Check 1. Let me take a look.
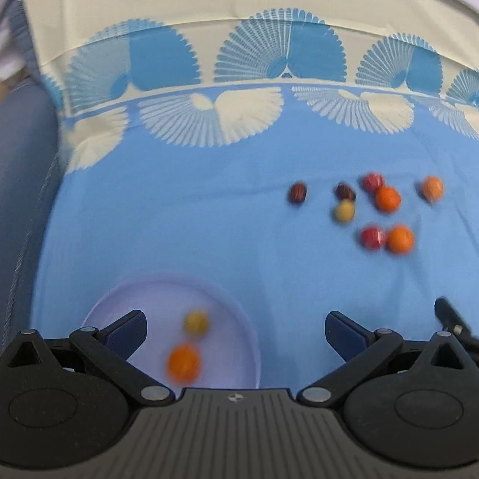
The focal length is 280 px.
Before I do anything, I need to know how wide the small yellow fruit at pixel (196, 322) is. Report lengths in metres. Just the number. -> 0.027
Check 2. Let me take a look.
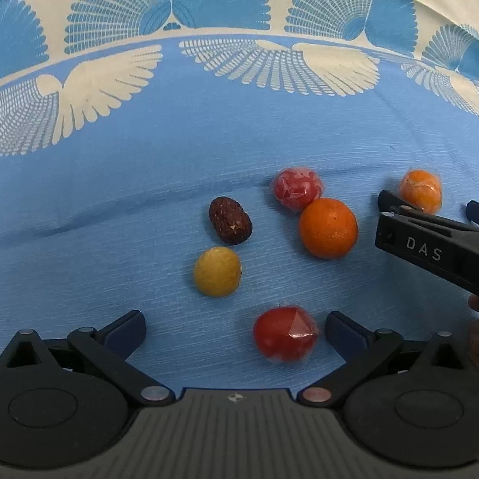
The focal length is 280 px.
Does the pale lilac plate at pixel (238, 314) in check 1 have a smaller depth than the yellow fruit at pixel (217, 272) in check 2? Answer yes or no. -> No
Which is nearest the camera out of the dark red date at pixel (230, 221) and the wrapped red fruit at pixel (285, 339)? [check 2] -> wrapped red fruit
